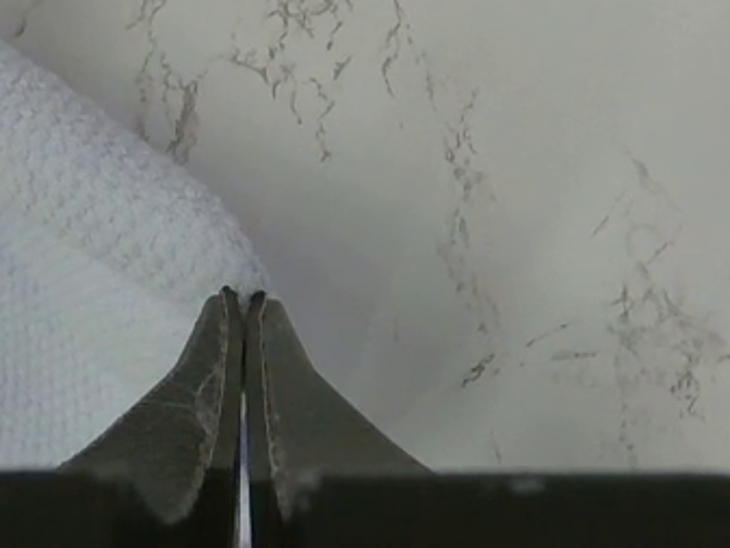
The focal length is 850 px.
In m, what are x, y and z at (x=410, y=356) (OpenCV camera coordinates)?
(0.013, 0.025, 0.267)

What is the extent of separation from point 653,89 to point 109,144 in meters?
0.193

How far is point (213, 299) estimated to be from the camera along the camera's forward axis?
14.8cm

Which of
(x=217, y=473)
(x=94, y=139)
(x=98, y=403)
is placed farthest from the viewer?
(x=98, y=403)

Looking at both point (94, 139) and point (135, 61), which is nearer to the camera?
point (94, 139)

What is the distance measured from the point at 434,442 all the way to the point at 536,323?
0.048 metres

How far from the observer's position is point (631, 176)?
283mm

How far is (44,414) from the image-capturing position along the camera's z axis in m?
0.258

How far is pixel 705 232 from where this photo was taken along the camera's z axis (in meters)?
0.278

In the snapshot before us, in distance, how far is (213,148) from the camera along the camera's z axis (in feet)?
0.937

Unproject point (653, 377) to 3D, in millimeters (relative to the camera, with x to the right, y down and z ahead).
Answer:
(84, 30, 266)

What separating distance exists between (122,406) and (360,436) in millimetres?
182

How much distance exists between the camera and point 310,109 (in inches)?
11.41

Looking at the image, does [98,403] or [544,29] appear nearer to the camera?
[98,403]

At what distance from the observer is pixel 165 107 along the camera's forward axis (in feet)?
0.951

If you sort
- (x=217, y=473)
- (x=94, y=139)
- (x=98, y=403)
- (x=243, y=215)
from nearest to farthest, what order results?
(x=217, y=473) < (x=94, y=139) < (x=98, y=403) < (x=243, y=215)

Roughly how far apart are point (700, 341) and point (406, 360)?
8.8 centimetres

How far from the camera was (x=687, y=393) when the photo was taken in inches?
10.41

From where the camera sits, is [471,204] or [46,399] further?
[471,204]

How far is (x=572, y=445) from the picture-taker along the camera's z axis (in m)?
0.260

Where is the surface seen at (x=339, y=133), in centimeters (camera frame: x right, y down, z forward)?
(-0.9, -4.8, 28.7)
